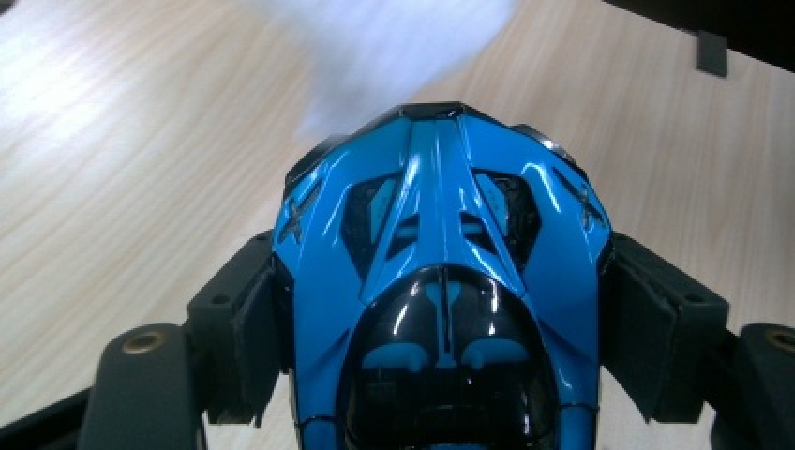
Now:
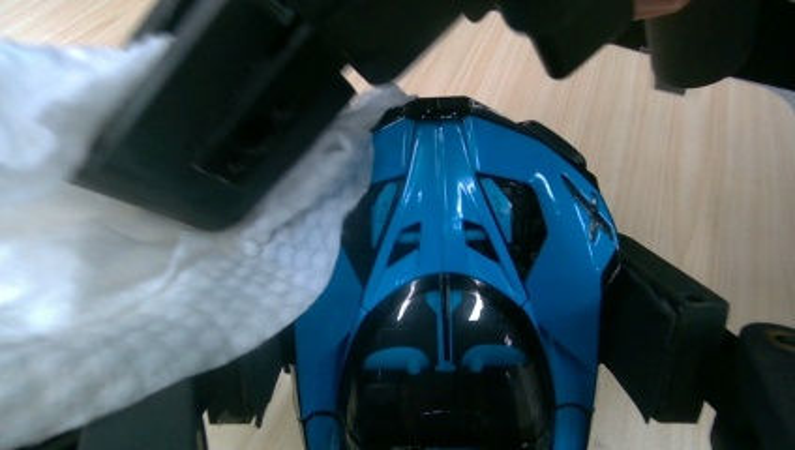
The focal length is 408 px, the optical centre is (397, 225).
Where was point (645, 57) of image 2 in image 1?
[687, 37]
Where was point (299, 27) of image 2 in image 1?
moved
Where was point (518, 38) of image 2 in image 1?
[558, 6]
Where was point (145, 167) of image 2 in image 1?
moved
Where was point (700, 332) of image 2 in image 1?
on the gripper
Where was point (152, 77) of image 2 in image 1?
out of view
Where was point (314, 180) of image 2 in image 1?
moved
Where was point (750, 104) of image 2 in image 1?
[791, 93]
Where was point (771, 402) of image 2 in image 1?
on the gripper
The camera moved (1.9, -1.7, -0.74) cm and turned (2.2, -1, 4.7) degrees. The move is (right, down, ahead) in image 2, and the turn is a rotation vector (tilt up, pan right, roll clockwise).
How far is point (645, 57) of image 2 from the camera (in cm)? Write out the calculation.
In image 1: (687, 37)
Lens distortion: small
Without the rotation = (687, 37) rotated by (-2.2, 1, -4.7) degrees = (677, 30)
Parallax in x = 677 - 645 = 32 px
Pixels from centre = 677 - 397 = 280 px
Depth = (focal length * move right - pixels from centre * move ahead) / parallax = (408 * 1.9 - 280 * (-0.74)) / 32 = (775.2 - (-207.2)) / 32 = 982.4 / 32 = 30.7 cm
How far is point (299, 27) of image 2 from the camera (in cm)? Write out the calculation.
In image 1: it moved, so can't triangulate
Estimated depth ~ 5.3 cm
